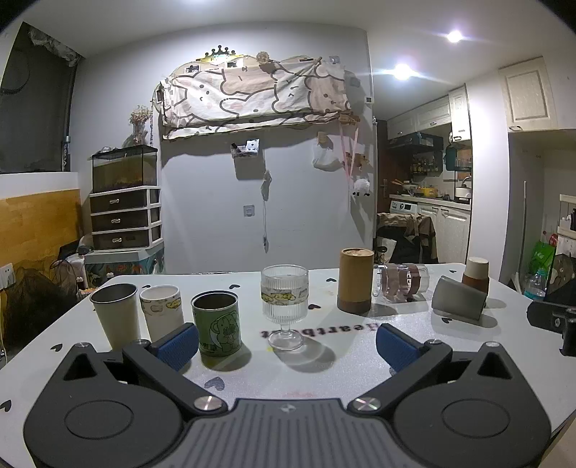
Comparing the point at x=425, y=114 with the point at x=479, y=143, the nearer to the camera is the point at x=479, y=143.
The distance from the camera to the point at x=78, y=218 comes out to 3.8 ft.
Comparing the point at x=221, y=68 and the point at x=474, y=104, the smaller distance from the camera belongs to the point at x=221, y=68.
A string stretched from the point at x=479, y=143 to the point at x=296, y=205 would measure 5.2 ft.
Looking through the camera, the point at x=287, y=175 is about 4.2 ft away.
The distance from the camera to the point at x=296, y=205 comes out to 4.3 ft.
